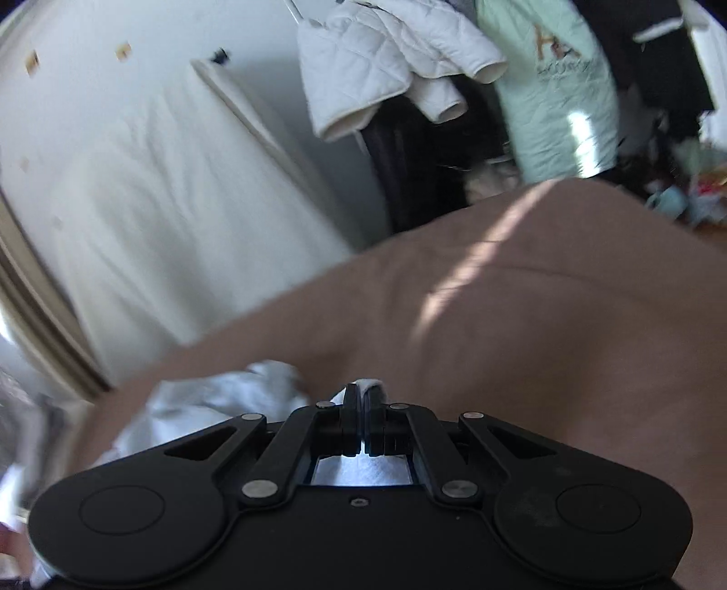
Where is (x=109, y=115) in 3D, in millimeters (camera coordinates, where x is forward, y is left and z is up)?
(734, 819, 669)

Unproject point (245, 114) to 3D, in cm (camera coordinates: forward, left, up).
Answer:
(61.8, 25.1, 45.1)

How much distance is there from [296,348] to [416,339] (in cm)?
16.0

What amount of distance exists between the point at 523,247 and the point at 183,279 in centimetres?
68.5

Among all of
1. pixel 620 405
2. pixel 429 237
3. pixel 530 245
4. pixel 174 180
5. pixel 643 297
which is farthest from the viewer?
pixel 174 180

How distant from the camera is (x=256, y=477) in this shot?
61 mm

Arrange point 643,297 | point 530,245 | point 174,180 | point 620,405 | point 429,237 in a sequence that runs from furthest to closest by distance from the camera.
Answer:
point 174,180
point 429,237
point 530,245
point 643,297
point 620,405

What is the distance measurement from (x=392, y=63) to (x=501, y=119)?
0.33 metres

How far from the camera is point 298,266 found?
2.407ft

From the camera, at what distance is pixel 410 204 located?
2.511ft

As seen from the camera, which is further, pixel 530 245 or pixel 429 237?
pixel 429 237

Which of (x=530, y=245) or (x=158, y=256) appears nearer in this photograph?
(x=530, y=245)

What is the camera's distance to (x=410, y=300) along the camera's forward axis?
0.40 m

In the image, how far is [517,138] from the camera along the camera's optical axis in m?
0.65

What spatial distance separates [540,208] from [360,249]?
17.96 inches

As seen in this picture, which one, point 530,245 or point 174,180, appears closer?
point 530,245

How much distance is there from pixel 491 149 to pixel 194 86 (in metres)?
0.73

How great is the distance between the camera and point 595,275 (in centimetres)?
28.4

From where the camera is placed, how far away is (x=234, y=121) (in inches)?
23.97

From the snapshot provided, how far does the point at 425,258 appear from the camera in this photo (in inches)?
17.86

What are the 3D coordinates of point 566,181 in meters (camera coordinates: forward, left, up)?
(0.438, -0.328, 0.222)

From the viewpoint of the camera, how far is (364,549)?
0.04 metres

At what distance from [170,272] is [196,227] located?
117mm
